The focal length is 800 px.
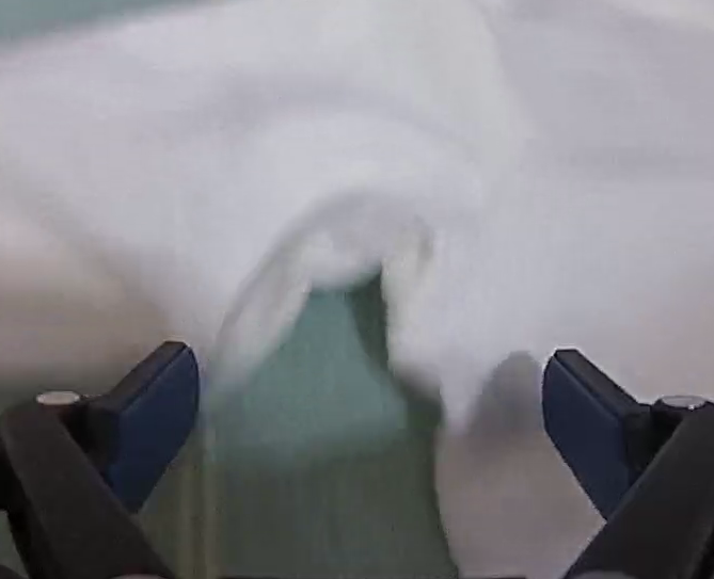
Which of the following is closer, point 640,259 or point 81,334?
point 81,334

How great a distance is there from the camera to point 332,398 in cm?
16.0

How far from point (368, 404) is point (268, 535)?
0.115 ft

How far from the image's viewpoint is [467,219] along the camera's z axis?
188 mm

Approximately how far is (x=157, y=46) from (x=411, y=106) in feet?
0.219

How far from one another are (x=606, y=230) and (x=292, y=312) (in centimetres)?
8.5

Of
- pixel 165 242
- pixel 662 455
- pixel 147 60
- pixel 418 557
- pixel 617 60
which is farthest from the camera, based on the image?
pixel 617 60

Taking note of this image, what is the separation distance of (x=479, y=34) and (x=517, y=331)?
3.47 inches

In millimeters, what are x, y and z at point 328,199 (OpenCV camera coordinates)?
(-6, -20, 177)

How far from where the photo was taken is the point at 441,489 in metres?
0.152

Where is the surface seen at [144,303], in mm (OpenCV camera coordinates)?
(-43, 3, 160)

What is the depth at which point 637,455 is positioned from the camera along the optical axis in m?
0.105

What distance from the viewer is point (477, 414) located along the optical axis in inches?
6.45

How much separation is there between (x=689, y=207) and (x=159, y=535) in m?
0.164

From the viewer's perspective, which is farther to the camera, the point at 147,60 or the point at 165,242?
the point at 147,60

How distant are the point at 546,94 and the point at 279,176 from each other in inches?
3.91

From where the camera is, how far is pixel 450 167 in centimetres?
19.1

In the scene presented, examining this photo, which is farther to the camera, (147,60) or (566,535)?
(147,60)

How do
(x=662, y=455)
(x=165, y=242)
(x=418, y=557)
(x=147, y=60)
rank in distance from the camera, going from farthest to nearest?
1. (x=147, y=60)
2. (x=165, y=242)
3. (x=418, y=557)
4. (x=662, y=455)

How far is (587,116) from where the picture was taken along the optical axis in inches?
9.06

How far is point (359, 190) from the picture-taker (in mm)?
180

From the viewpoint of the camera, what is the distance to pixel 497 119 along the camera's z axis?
20.7cm

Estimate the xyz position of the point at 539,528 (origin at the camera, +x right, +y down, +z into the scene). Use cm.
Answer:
(3.5, 4.8, 15.0)
